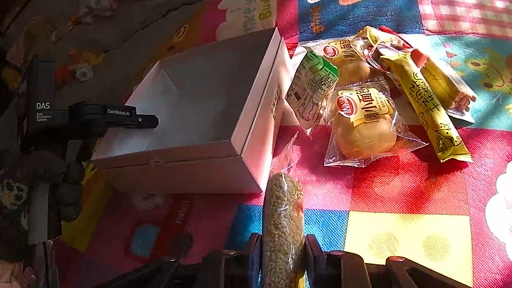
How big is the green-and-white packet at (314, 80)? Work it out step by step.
Physical size ≈ 6.6 cm
Endpoints: (298, 121), (324, 57)
Size in pixels = sqrt((324 - 298)^2 + (121 - 57)^2) = 69 px
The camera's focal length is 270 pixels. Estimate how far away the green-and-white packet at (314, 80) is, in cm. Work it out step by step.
Depth = focal length * physical size / size in pixels = 270 * 6.6 / 69 = 25.8 cm
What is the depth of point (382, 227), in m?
0.19
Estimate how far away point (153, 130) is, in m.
0.35
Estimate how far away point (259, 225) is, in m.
0.23
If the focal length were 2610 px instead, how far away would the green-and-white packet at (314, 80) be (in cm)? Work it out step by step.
Depth = focal length * physical size / size in pixels = 2610 * 6.6 / 69 = 249.7 cm
